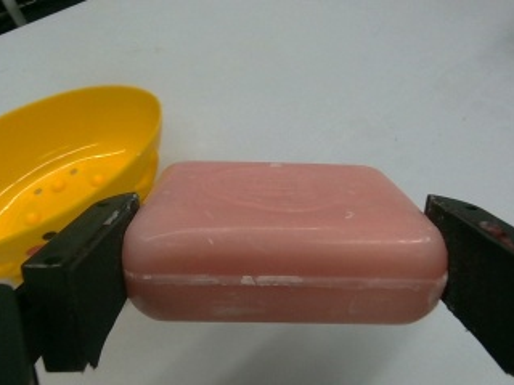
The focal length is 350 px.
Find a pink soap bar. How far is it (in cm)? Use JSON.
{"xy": [267, 243], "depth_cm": 7.5}
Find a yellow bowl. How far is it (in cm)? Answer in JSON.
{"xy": [65, 154], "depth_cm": 19.1}
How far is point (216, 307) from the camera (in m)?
0.08
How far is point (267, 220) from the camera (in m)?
0.08
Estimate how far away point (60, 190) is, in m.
0.19
